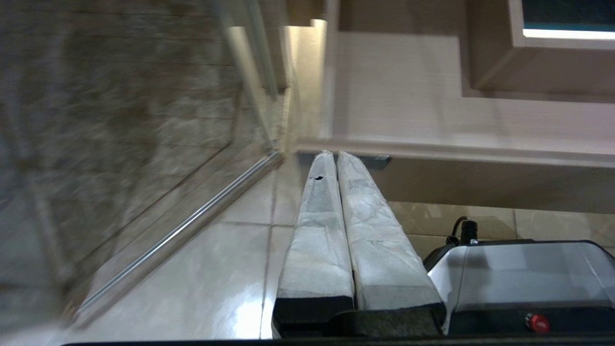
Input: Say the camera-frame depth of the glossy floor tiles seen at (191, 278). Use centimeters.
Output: 71.0 cm.
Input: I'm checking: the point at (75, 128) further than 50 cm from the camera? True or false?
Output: True.
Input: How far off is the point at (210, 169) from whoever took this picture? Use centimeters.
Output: About 76.0 cm from the camera.
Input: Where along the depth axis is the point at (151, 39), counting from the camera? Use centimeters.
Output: The camera is 86.4 cm from the point at (151, 39).
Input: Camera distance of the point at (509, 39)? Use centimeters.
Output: The depth is 43.9 cm.
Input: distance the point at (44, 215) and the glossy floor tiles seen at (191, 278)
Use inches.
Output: Around 15.4 in, point to point.
